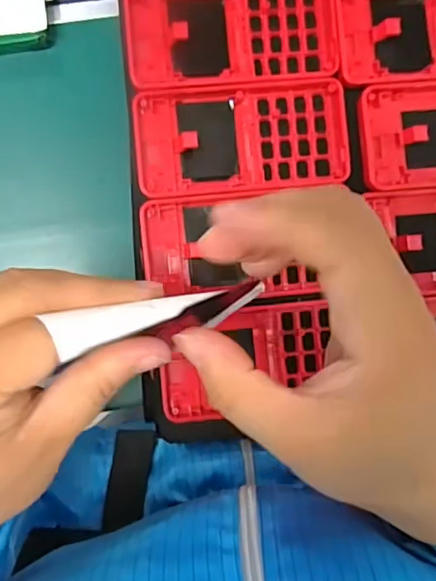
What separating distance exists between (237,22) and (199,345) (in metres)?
0.230

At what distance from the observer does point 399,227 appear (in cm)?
35.0

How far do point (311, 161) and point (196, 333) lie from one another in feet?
0.602

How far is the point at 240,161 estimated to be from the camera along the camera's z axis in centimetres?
33.3

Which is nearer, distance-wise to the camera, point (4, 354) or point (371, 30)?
point (4, 354)

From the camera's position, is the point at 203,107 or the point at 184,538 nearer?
the point at 184,538

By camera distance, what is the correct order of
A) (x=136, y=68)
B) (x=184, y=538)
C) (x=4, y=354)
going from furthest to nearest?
(x=136, y=68) → (x=184, y=538) → (x=4, y=354)

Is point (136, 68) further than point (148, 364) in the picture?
Yes

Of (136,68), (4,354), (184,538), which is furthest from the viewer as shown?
(136,68)

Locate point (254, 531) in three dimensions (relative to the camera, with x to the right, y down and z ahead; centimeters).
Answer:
(1.3, 9.2, 22.0)

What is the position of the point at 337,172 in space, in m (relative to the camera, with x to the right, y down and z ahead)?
(0.069, -0.070, 0.335)

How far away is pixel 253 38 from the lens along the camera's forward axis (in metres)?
0.338

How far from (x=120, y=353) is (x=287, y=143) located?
0.662 feet

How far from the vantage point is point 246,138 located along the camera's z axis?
0.335 m

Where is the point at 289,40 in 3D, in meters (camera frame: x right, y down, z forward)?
(0.043, -0.151, 0.338)

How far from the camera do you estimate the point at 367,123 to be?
333 millimetres

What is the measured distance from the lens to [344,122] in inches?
13.03

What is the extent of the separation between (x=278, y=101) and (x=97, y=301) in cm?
20.3

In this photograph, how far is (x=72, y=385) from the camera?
0.185 m

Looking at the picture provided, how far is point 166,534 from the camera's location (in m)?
0.219

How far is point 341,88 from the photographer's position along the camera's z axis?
0.331m

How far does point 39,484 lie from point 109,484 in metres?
0.139

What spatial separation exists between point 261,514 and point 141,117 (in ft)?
0.723
